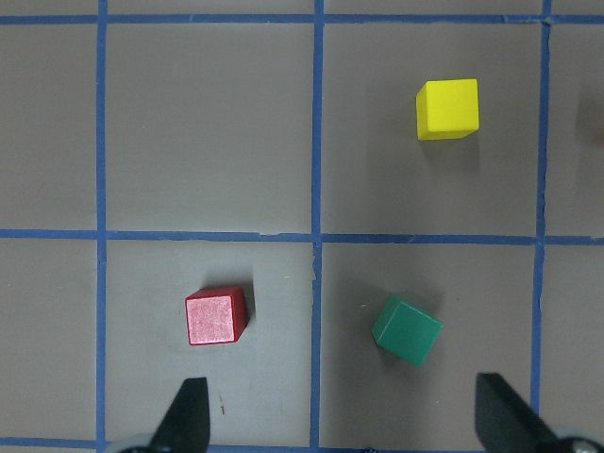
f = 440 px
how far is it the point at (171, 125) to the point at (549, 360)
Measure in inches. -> Somewhere around 19.2 in.
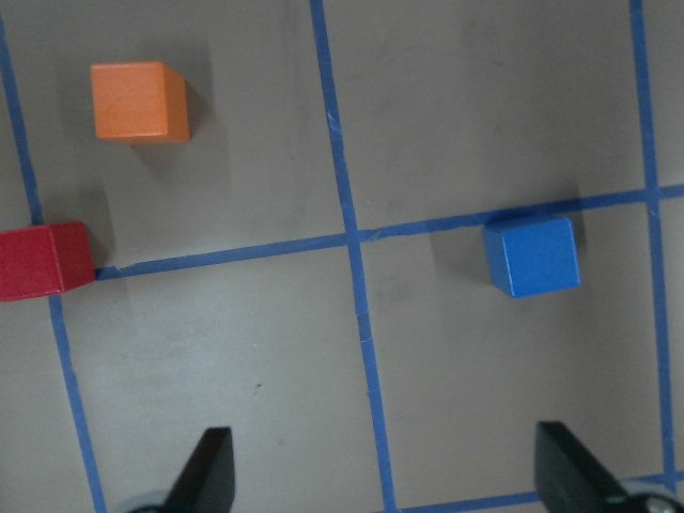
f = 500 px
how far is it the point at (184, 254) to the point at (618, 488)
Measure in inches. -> Somewhere around 13.7 in.
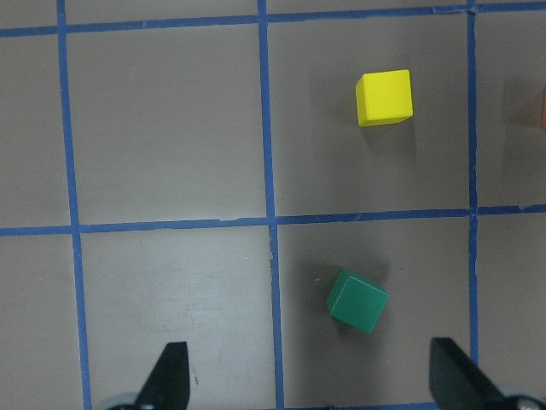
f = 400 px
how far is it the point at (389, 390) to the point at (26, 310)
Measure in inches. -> Somewhere around 18.1 in.
